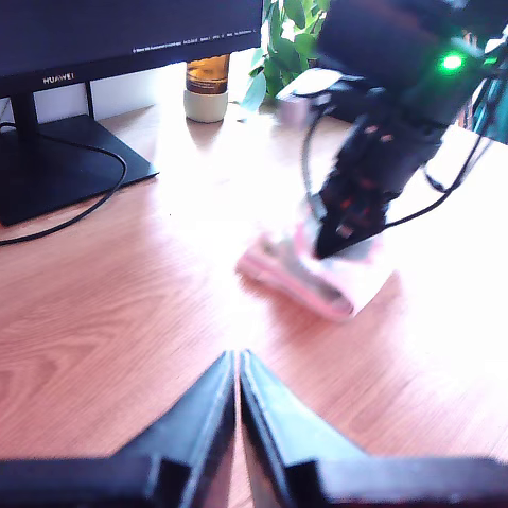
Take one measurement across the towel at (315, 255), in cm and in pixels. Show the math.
Actual size ≈ 12.5 cm
Edges: (266, 229), (378, 289)
Size in the image = √((378 - 266)² + (289 - 229)²) = 127 px
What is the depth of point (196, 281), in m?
0.423
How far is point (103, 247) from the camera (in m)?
0.448
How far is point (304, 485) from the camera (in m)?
0.061
